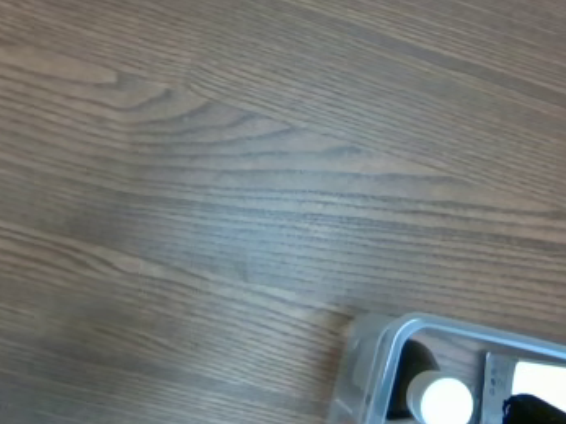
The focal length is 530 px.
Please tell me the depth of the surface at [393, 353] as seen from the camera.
The camera is 0.30 metres from the surface at [393, 353].
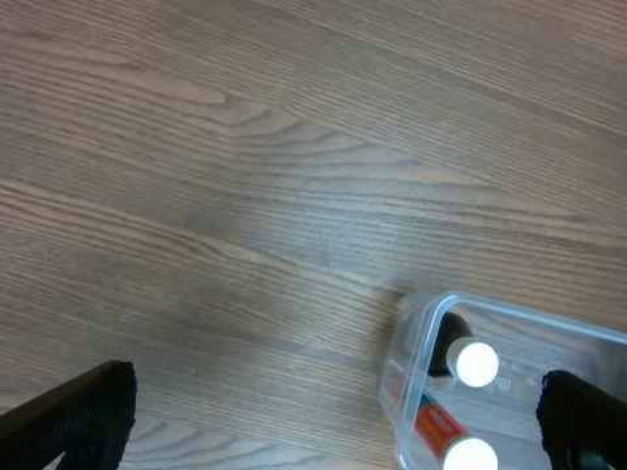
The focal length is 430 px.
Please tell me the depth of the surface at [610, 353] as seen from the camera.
The camera is 0.41 metres from the surface at [610, 353].
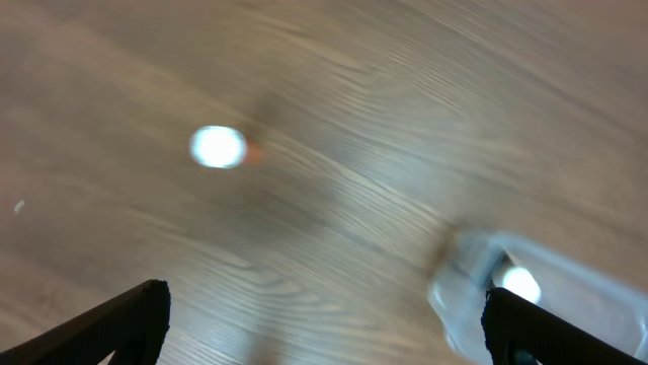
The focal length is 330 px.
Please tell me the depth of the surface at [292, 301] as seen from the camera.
The camera is 0.41 metres from the surface at [292, 301].
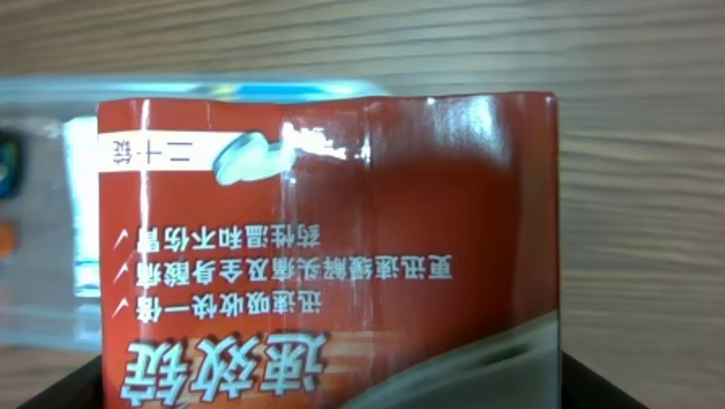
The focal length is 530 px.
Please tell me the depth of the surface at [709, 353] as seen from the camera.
The camera is 0.32 metres from the surface at [709, 353].
